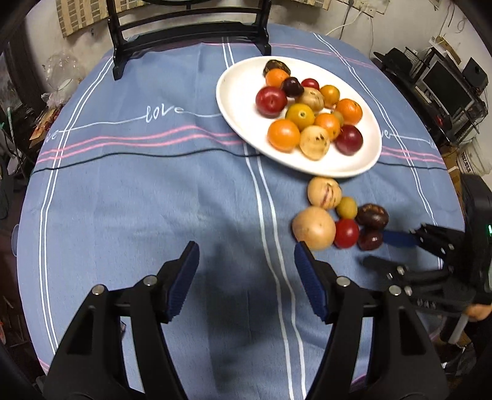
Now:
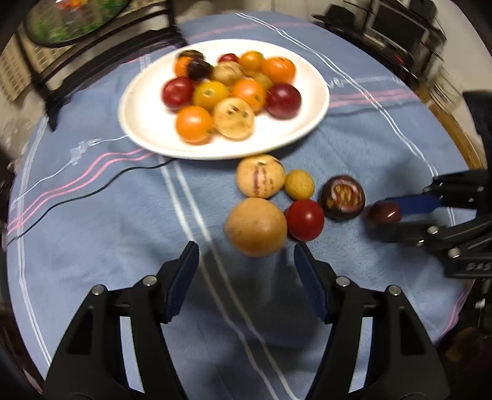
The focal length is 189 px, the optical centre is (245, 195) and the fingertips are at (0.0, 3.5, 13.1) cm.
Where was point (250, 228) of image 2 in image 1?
[315, 229]
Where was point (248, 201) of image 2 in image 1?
[315, 208]
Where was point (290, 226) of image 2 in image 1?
[336, 235]
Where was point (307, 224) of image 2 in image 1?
[347, 237]
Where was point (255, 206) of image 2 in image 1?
[321, 214]
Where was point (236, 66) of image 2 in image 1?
[320, 96]
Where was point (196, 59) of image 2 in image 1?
[288, 74]
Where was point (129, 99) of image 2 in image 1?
[223, 86]
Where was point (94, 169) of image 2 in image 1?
[175, 135]
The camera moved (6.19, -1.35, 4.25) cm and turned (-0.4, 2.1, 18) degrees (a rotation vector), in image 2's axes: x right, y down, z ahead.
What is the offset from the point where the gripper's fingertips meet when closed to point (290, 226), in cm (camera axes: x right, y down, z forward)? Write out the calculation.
Same point in image 1: (336, 235)
Lens distortion: too large to triangulate
Depth by eye ~ 13.5 cm
Right of the camera = (x - centre x) * depth / focal length = (290 - 245) * 13.5 / 189 = 3.2 cm
Down from the camera = (y - centre y) * depth / focal length = (226 - 195) * 13.5 / 189 = 2.2 cm
Offset = (right, down, depth) - fingertips = (3.2, 2.2, 13.5) - (0.0, 3.5, 13.1) = (3.2, -1.3, 0.4) cm
Between the fingers? maybe
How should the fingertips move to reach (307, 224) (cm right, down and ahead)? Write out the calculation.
Same point in image 1: (347, 237)
Lens distortion: too large to triangulate
Depth by eye ~ 13.0 cm
Right of the camera ~ 4.4 cm
Down from the camera ~ 2.1 cm
Offset = (right, down, depth) - fingertips = (4.4, 2.1, 13.0) - (0.0, 3.5, 13.1) = (4.4, -1.4, -0.1) cm
Between the fingers? maybe
